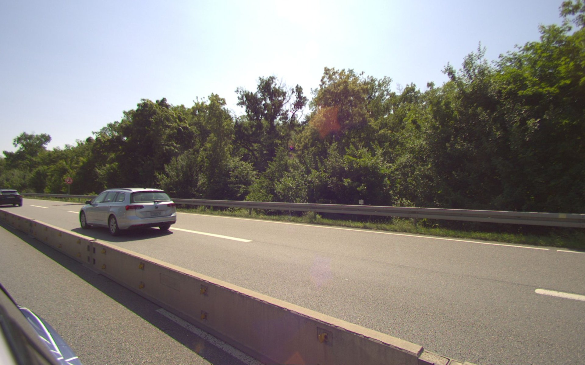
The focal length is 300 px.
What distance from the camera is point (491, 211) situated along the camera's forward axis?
8.18 m

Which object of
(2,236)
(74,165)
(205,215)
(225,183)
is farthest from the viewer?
(74,165)

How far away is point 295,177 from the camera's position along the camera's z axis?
1769 centimetres

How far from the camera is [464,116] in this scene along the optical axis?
10846 mm

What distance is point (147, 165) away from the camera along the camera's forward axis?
31.4m

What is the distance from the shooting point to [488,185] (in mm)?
9811

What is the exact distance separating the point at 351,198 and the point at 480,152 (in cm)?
602

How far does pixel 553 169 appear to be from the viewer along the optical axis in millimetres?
8577

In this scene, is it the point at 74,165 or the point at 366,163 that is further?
the point at 74,165

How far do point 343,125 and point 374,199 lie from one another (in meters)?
6.42

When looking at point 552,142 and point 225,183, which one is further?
point 225,183

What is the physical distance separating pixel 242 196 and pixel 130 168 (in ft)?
57.4

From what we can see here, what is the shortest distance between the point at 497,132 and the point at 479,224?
284 centimetres

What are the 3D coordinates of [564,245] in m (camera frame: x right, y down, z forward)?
(6.38, 1.44, 7.01)

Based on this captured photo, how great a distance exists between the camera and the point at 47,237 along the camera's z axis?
25.3 ft

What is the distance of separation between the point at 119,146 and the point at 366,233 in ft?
106

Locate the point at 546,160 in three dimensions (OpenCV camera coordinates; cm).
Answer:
(790, -62, 928)

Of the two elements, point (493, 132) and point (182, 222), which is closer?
point (182, 222)

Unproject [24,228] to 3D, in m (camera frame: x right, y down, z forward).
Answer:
(-8.67, 1.50, 10.02)

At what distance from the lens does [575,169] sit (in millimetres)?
8370

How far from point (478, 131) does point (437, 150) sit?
1478 millimetres

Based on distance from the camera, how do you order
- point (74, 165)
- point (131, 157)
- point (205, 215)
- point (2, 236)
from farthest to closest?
point (74, 165) → point (131, 157) → point (2, 236) → point (205, 215)

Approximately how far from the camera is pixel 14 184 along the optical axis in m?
69.4
